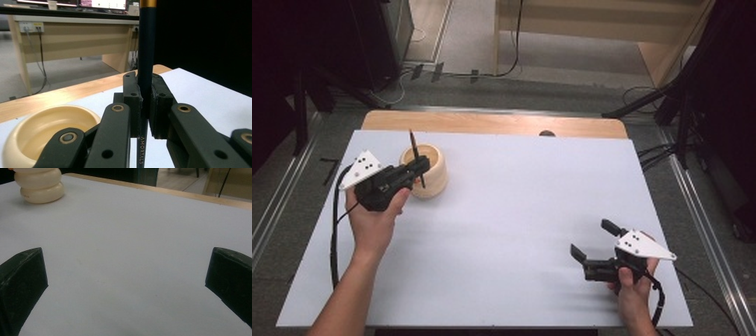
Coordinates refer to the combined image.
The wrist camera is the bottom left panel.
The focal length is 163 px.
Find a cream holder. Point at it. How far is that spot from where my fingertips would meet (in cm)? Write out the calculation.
Where the fingertips would meet: at (127, 267), depth ~ 11.2 cm
Cream holder: at (39, 185), depth ~ 35.1 cm
Ahead = object depth - fingertip depth = 35.1 - 11.2 = 23.9 cm
Right of the fingertips ~ -17.2 cm
Down from the fingertips ~ -16.3 cm
Straight-line distance = sqrt(ahead**2 + right**2 + down**2) = sqrt(23.9**2 + (-17.2)**2 + (-16.3)**2) = 33.7 cm
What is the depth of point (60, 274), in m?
0.203
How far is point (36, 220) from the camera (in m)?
0.318
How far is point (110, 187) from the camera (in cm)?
45.8
